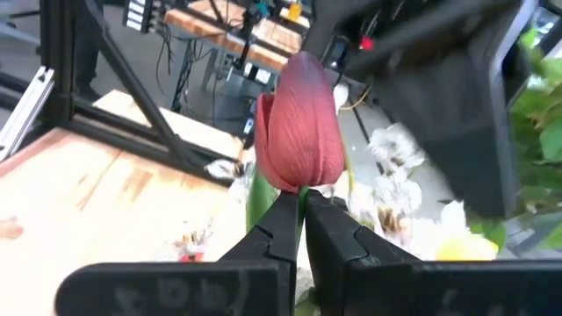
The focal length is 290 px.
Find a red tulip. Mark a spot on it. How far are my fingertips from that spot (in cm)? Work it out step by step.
Where the fingertips would meet: at (307, 204), depth ≈ 10.9 cm
Red tulip: at (299, 146), depth ≈ 10.2 cm
Forward = object depth - fingertip depth = 10.2 - 10.9 = -0.7 cm
Right of the fingertips ≈ -0.3 cm
Down from the fingertips ≈ -2.2 cm
Total distance = √(forward² + right² + down²) = √((-0.7)² + (-0.3)² + (-2.2)²) = 2.3 cm
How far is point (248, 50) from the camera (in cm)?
137.0
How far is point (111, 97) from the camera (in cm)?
61.6
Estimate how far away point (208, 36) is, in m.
1.378
